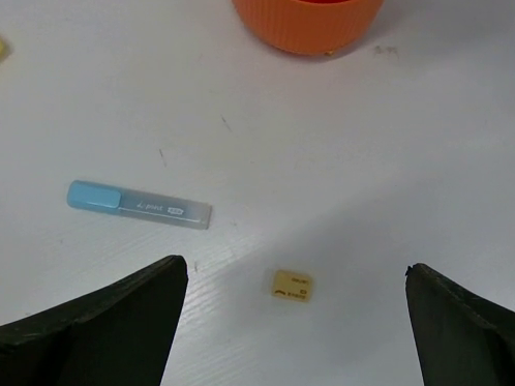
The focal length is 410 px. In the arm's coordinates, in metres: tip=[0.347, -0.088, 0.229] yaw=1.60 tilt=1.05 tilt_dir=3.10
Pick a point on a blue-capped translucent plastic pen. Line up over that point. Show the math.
Blue-capped translucent plastic pen: at (86, 196)
Spot straight below the gripper: (273, 281)
Error right in the image ≈ -0.156 m
Error up in the image ≈ 0.069 m
Image right, in the arm's axes = (cos(yaw), sin(yaw)) = (cos(1.60), sin(1.60)) = (-0.029, 1.000)
Image up, in the arm's axes = (-sin(yaw), cos(yaw)) = (-1.000, -0.029)
Move = error right · image right + error up · image up = -0.156 · (-0.029, 1.000) + 0.069 · (-1.000, -0.029) = (-0.064, -0.158) m
Goal = tip + move = (0.347, -0.088) + (-0.064, -0.158) = (0.283, -0.246) m
Length of the move = √((-0.064)² + (-0.158)²) = 0.170 m
Lined up already (within 0.02 m)? 0.170 ≥ 0.02, so no
